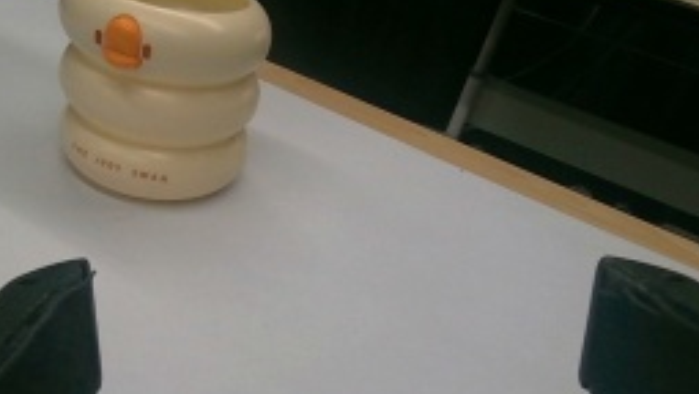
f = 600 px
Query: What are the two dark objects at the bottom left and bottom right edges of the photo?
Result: The gripper's fingers
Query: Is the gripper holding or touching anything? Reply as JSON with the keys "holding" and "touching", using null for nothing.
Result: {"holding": null, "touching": null}
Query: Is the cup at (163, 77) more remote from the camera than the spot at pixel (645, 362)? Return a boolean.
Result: True
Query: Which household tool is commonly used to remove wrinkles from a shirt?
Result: An iron
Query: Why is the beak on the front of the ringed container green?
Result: The beak isn't green; it's orange.
